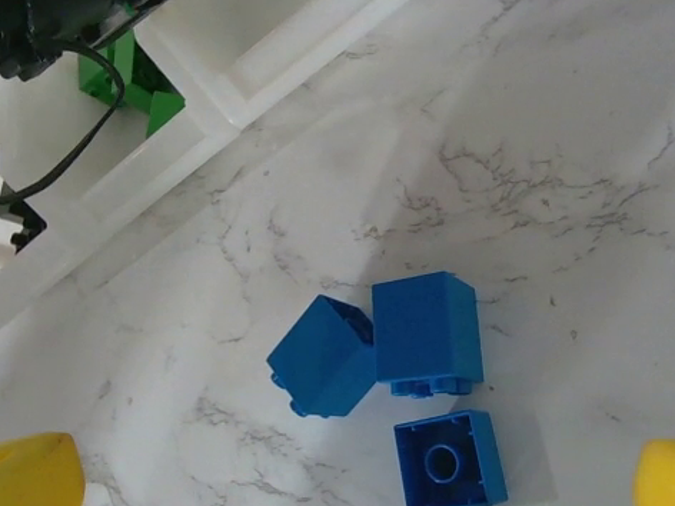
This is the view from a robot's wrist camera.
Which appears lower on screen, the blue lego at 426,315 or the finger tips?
the finger tips
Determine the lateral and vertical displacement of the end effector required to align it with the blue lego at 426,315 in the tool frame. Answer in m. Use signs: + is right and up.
(0.025, -0.037)
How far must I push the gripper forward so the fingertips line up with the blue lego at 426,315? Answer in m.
0.109
